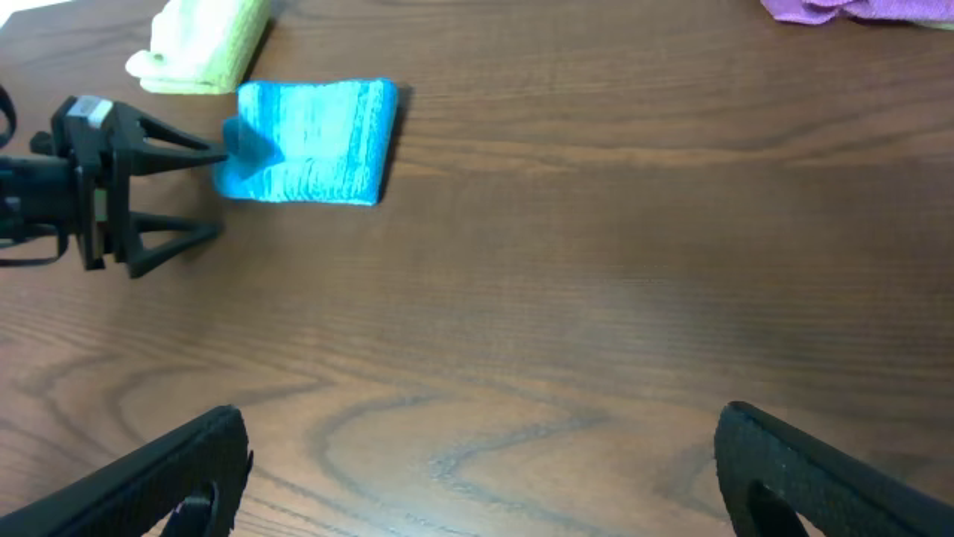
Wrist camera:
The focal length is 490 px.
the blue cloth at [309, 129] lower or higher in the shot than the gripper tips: higher
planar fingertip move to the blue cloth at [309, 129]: 149 mm to the left, then 4 mm up
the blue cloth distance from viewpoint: 432 mm
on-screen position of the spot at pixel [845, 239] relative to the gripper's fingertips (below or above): above
